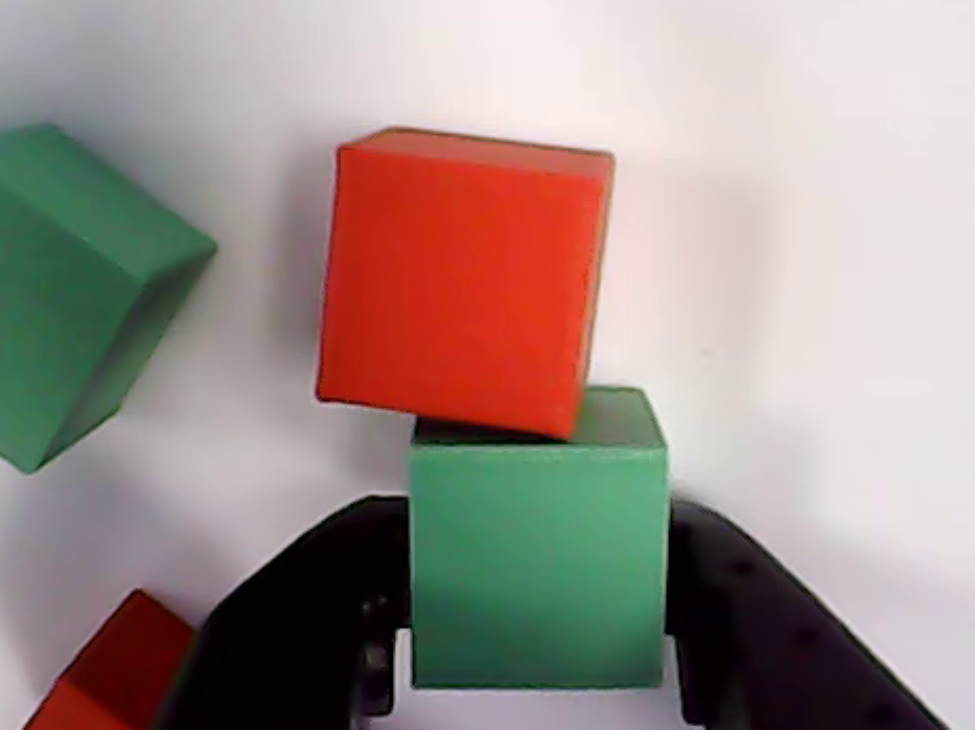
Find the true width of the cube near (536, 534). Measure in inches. 0.8
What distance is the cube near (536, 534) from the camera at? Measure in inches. 3.4
